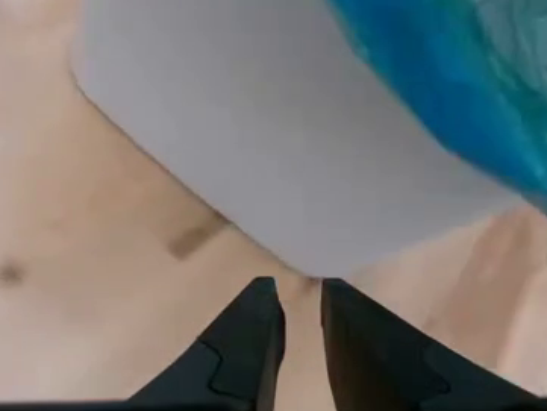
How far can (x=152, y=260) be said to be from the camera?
8.76 inches

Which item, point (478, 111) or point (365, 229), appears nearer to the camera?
point (478, 111)

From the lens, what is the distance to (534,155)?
0.130 meters

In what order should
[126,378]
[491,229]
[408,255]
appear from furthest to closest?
[491,229] → [408,255] → [126,378]

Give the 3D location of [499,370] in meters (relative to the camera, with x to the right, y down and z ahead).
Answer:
(0.144, 0.106, 0.314)

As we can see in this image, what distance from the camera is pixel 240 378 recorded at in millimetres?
61

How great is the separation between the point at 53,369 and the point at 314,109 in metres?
0.138

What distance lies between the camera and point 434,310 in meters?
0.306

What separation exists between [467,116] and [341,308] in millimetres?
70

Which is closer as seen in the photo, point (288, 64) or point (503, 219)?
point (288, 64)

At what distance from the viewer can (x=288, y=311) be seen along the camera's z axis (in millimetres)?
249

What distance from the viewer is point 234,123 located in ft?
0.655

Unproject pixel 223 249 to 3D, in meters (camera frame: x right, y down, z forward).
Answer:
(-0.025, 0.022, 0.245)

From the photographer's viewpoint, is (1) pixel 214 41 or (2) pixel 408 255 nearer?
(1) pixel 214 41

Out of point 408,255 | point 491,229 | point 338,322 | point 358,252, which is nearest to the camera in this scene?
point 338,322

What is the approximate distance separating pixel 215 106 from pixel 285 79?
3.8cm

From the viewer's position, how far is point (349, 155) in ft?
0.597

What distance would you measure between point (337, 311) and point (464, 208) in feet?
0.329

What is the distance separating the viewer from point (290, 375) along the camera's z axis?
23.4 cm

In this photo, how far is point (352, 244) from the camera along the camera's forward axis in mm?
221

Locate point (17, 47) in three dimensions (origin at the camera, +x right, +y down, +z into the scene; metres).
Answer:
(-0.123, -0.076, 0.232)

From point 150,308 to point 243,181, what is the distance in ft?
0.229

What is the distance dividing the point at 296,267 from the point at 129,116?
0.371 feet
